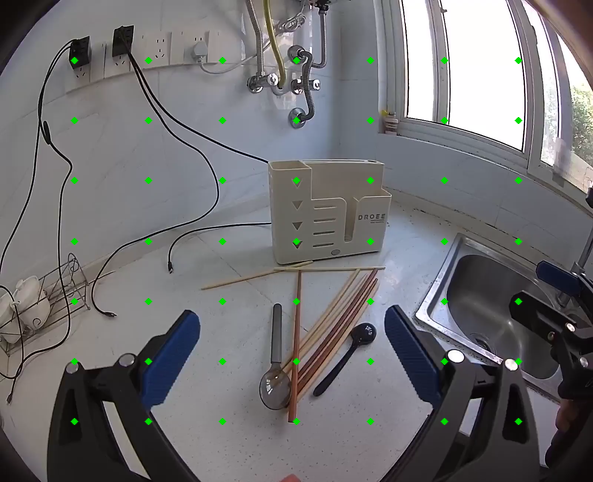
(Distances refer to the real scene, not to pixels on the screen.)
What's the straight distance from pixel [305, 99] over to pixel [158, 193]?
490 millimetres

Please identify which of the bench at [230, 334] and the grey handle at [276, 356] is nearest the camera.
the grey handle

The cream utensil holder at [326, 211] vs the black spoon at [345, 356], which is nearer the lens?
the black spoon

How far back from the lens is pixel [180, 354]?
82 millimetres

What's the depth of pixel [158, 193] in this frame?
432 millimetres

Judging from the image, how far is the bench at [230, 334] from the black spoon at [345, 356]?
153 millimetres

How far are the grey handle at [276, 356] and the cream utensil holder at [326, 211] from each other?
236 millimetres

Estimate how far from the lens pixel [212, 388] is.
214 millimetres

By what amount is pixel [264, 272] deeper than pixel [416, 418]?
228 millimetres

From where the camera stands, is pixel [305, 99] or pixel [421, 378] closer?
pixel [421, 378]

